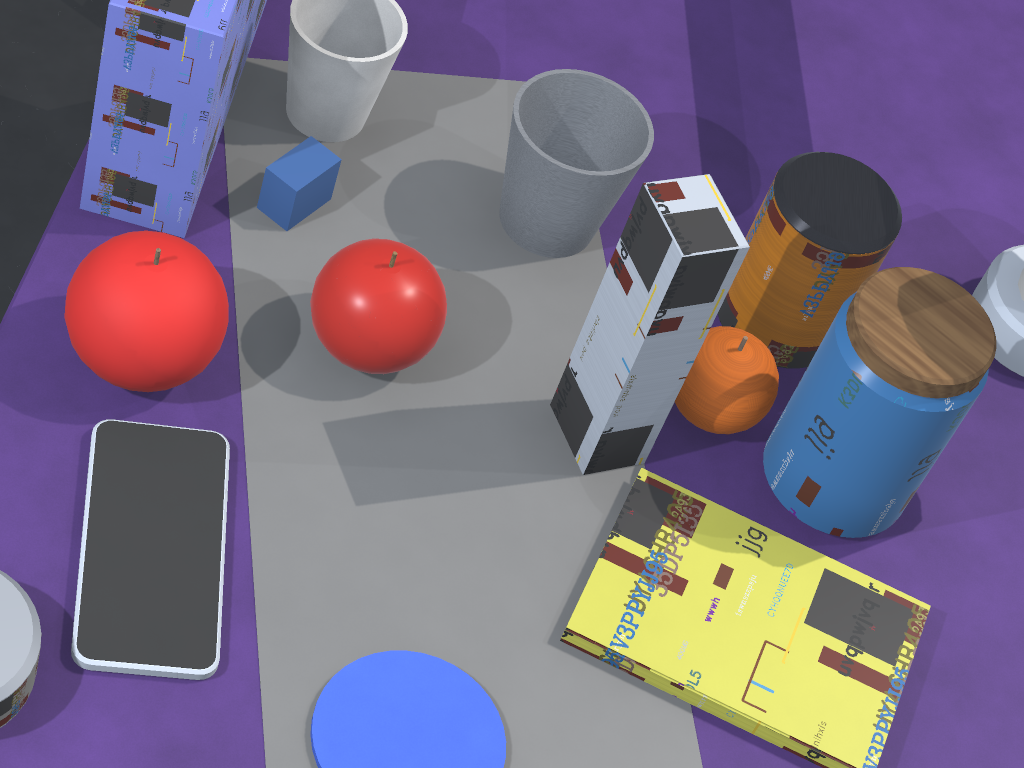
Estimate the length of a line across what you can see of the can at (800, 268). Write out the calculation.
Real size ≈ 11.4 cm
Edge pixels: (761, 340), (860, 162)
Apparent size = √((860 − 761)² + (340 − 162)²) = 204 px
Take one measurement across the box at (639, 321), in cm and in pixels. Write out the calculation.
Real size ≈ 6.2 cm
Edge pixels: (593, 302), (700, 347)
Apparent size = √((700 − 593)² + (347 − 302)²) = 116 px
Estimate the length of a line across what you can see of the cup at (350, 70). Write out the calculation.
Real size ≈ 5.8 cm
Edge pixels: (288, 67), (389, 72)
Apparent size = √((389 − 288)² + (72 − 67)²) = 101 px
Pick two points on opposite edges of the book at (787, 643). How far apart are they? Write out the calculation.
Real size ≈ 17.0 cm
Edge pixels: (600, 554), (899, 697)
Apparent size = √((899 − 600)² + (697 − 554)²) = 331 px
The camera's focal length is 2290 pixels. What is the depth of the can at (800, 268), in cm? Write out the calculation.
Distance from the camera = focal length × real size ÷ apparent size = 2290 × 11.4 ÷ 204 = 128.0 cm
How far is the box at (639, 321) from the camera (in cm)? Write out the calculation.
Distance from the camera = focal length × real size ÷ apparent size = 2290 × 6.2 ÷ 116 = 122.4 cm
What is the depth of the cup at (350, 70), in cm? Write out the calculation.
Distance from the camera = focal length × real size ÷ apparent size = 2290 × 5.8 ÷ 101 = 131.5 cm
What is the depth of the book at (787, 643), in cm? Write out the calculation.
Distance from the camera = focal length × real size ÷ apparent size = 2290 × 17.0 ÷ 331 = 117.6 cm
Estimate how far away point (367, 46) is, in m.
1.334
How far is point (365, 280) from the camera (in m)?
1.191
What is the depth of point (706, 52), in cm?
146.5
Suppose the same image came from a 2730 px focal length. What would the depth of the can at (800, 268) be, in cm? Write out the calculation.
Distance from the camera = focal length × real size ÷ apparent size = 2730 × 11.4 ÷ 204 = 152.6 cm
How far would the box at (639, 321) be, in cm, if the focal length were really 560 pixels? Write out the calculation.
Distance from the camera = focal length × real size ÷ apparent size = 560 × 6.2 ÷ 116 = 29.9 cm
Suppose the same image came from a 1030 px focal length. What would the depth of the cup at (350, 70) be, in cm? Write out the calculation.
Distance from the camera = focal length × real size ÷ apparent size = 1030 × 5.8 ÷ 101 = 59.1 cm
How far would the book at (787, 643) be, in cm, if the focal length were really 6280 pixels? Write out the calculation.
Distance from the camera = focal length × real size ÷ apparent size = 6280 × 17.0 ÷ 331 = 322.5 cm
